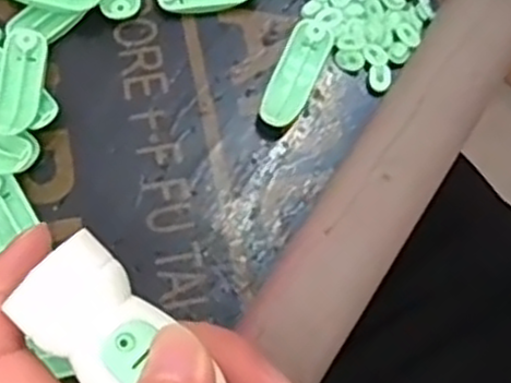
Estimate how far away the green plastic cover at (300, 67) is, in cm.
29.4
